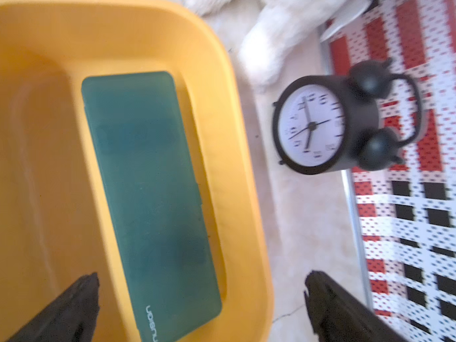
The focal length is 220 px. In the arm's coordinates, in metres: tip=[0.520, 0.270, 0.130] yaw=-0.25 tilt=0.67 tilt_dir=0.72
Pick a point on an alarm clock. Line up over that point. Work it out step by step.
Alarm clock: pixel (329, 136)
Where the gripper would land: (156, 243)
Gap right in the picture ~ 0.143 m
Gap up in the picture ~ 0.084 m
Picture right, in the arm's axes = (cos(yaw), sin(yaw)) = (cos(-0.25), sin(-0.25)) = (0.969, -0.247)
Picture up, in the arm's axes = (-sin(yaw), cos(yaw)) = (0.247, 0.969)
Move = gap right * picture right + gap up * picture up = 0.143 * (0.969, -0.247) + 0.084 * (0.247, 0.969) = (0.159, 0.046) m
Goal = tip + move = (0.520, 0.270) + (0.159, 0.046) = (0.679, 0.316) m
Distance to move = sqrt(0.159**2 + 0.046**2) = 0.166 m
Lined up already (within 0.02 m)? 0.166 >= 0.02, so no
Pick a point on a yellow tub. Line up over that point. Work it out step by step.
Yellow tub: pixel (9, 55)
Where the gripper would land: (156, 243)
Gap right in the picture ~ -0.096 m
Gap up in the picture ~ 0.117 m
Picture right, in the arm's axes = (cos(yaw), sin(yaw)) = (cos(-0.25), sin(-0.25)) = (0.969, -0.247)
Picture up, in the arm's axes = (-sin(yaw), cos(yaw)) = (0.247, 0.969)
Move = gap right * picture right + gap up * picture up = -0.096 * (0.969, -0.247) + 0.117 * (0.247, 0.969) = (-0.064, 0.137) m
Goal = tip + move = (0.520, 0.270) + (-0.064, 0.137) = (0.456, 0.407) m
Distance to move = sqrt((-0.064)**2 + 0.137**2) = 0.151 m
Lined up already (within 0.02 m)? 0.151 >= 0.02, so no
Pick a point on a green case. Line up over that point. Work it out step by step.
Green case: pixel (133, 111)
Where the gripper would land: (156, 243)
Gap right in the picture ~ -0.021 m
Gap up in the picture ~ 0.095 m
Picture right, in the arm's axes = (cos(yaw), sin(yaw)) = (cos(-0.25), sin(-0.25)) = (0.969, -0.247)
Picture up, in the arm's axes = (-sin(yaw), cos(yaw)) = (0.247, 0.969)
Move = gap right * picture right + gap up * picture up = -0.021 * (0.969, -0.247) + 0.095 * (0.247, 0.969) = (0.003, 0.097) m
Goal = tip + move = (0.520, 0.270) + (0.003, 0.097) = (0.523, 0.367) m
Distance to move = sqrt(0.003**2 + 0.097**2) = 0.097 m
Lined up already (within 0.02 m)? 0.097 >= 0.02, so no
